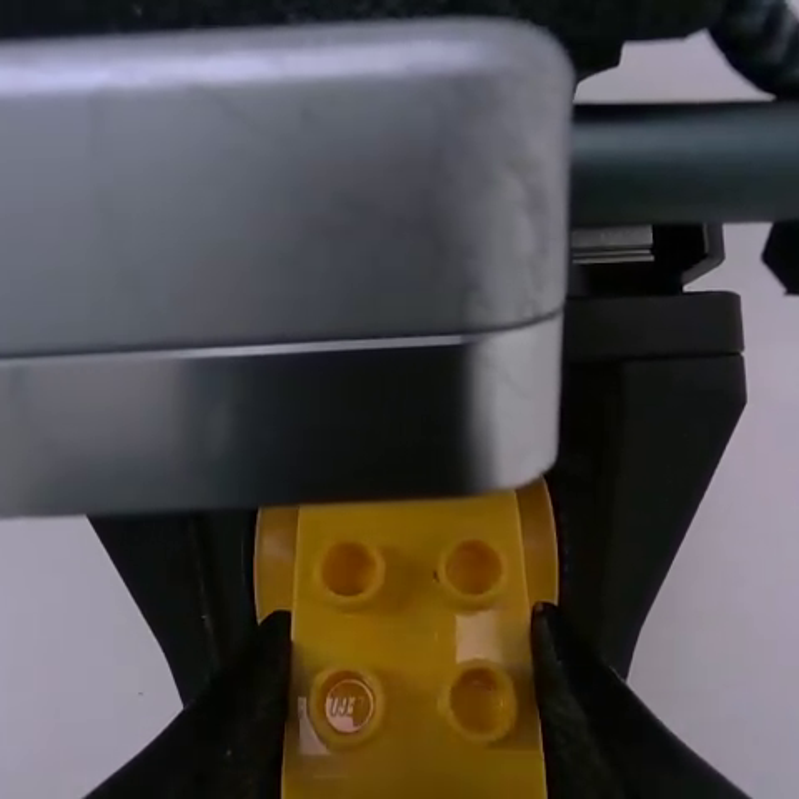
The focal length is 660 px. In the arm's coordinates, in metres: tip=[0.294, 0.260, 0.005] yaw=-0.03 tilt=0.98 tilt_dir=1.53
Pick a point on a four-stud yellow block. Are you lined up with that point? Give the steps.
Four-stud yellow block: at (415, 640)
Spot straight below the gripper: (412, 646)
Gap right in the image ≈ 0.000 m
Gap up in the image ≈ -0.001 m
Image right, in the arm's axes = (cos(yaw), sin(yaw)) = (cos(-0.03), sin(-0.03)) = (1.000, -0.030)
Image up, in the arm's axes = (-sin(yaw), cos(yaw)) = (0.030, 1.000)
Move = gap right × image right + gap up × image up = 0.000 × (1.000, -0.030) + (-0.001) × (0.030, 1.000) = (0.000, -0.001) m
Target = tip + move = (0.294, 0.260) + (0.000, -0.001) = (0.294, 0.259) m
Distance to move = √(0.000² + (-0.001)²) = 0.001 m
Lined up (within 0.02 m)? 0.001 < 0.02, so yes
